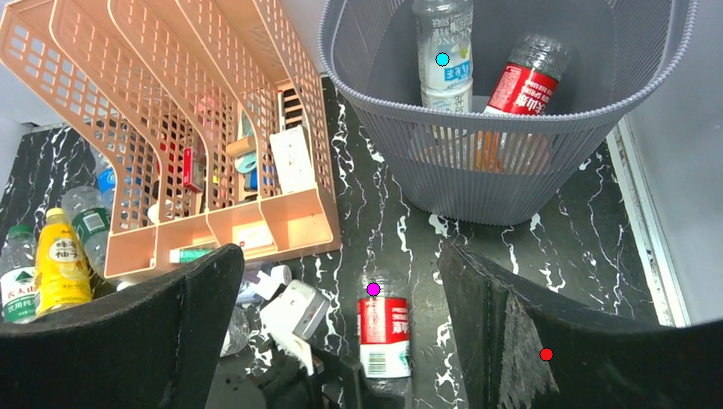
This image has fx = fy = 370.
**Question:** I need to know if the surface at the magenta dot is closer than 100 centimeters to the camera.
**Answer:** Yes

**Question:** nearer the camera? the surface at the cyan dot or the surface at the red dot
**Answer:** Should be the surface at the red dot.

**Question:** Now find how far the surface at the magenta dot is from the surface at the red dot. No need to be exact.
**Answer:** roughly 42 centimeters

